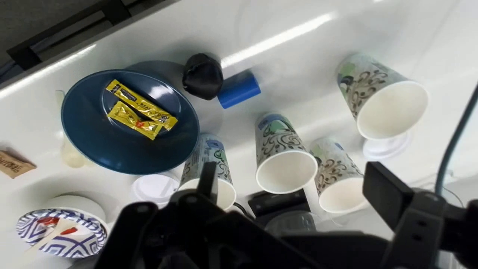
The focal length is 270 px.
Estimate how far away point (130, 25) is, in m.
0.35
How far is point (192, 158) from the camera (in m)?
0.42
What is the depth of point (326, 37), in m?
0.38
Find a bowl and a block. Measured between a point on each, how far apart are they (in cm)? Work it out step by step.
Bowl: at (84, 138), depth: about 38.7 cm
Block: at (239, 89), depth: about 39.1 cm
Offset in the image plane: about 23.0 cm
Depth offset = 39.1 - 38.7 = 0.4 cm
Total distance = sqrt(offset in the image plane^2 + depth offset^2) = sqrt(23.0^2 + 0.4^2) = 23.0 cm
